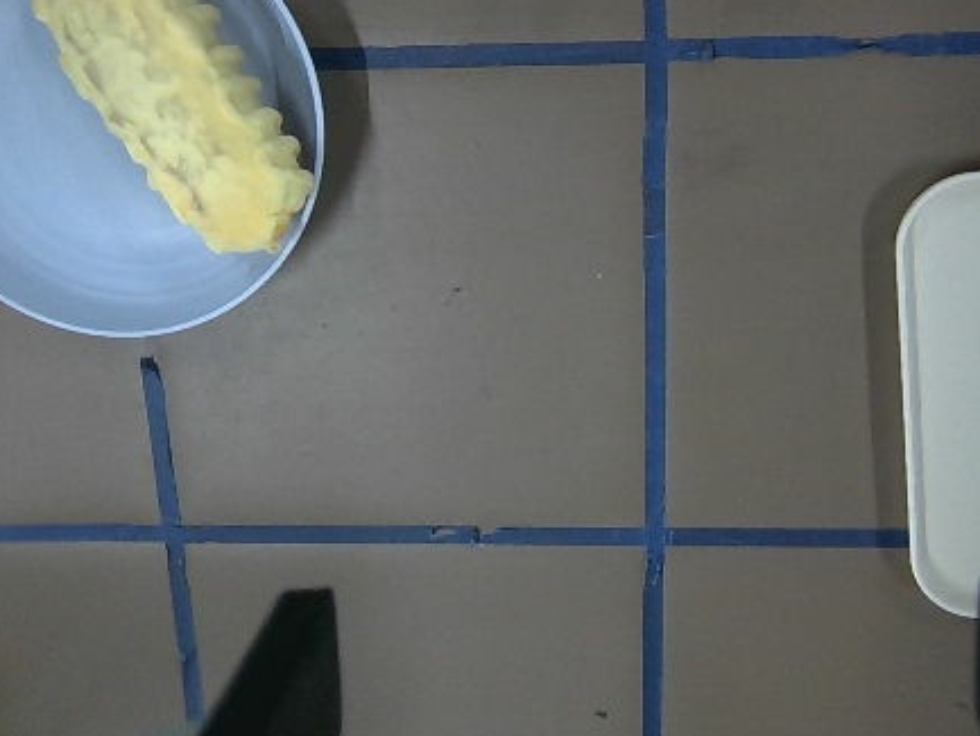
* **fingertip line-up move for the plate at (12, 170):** left 273 millimetres; up 47 millimetres
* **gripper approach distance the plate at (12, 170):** 335 millimetres
